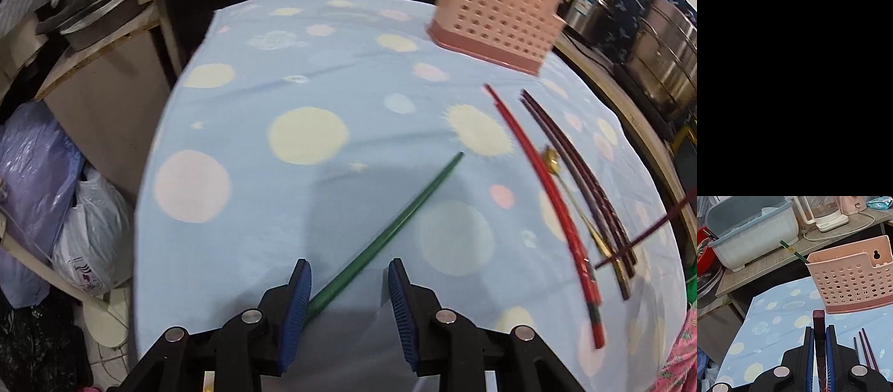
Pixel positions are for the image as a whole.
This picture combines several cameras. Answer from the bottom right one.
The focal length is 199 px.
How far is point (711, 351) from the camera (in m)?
0.912
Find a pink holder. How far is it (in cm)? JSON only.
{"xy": [852, 282], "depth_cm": 42.5}
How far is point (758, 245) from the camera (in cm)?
79.8
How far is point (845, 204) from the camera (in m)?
0.901
